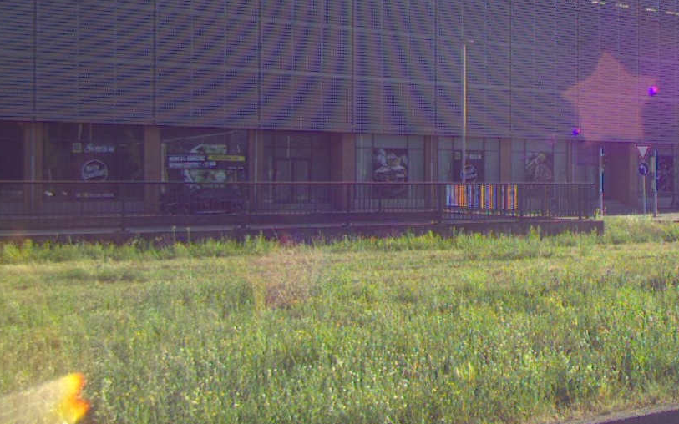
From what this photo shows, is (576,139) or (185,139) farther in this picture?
(576,139)

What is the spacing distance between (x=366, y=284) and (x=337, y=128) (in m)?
38.4

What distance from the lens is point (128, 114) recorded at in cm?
4384

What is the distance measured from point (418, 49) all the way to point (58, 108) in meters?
19.7

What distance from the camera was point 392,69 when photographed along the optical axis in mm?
48641

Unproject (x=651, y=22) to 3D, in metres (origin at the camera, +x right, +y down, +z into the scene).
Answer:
(22.25, -13.01, 55.66)

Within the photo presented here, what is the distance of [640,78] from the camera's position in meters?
55.8

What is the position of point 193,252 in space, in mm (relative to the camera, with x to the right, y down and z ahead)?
(-2821, 750, 17230)

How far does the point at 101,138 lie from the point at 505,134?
23.9 m

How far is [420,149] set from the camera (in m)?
50.1

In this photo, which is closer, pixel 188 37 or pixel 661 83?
pixel 188 37

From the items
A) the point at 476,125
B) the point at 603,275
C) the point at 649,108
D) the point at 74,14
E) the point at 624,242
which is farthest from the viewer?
the point at 649,108

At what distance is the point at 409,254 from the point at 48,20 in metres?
32.4

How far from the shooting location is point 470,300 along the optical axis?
9538 millimetres

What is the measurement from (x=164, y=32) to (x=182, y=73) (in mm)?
2144

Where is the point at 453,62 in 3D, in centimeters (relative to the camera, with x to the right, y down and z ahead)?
(697, -888, 4992)

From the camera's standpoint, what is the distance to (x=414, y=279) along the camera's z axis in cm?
1155

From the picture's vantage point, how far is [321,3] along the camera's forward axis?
4704 cm

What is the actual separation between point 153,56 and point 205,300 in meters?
36.4

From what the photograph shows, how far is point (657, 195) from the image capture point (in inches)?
2120

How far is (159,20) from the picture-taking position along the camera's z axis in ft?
145

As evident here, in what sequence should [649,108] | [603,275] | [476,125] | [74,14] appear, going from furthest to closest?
[649,108] → [476,125] → [74,14] → [603,275]

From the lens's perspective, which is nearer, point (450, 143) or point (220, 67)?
point (220, 67)
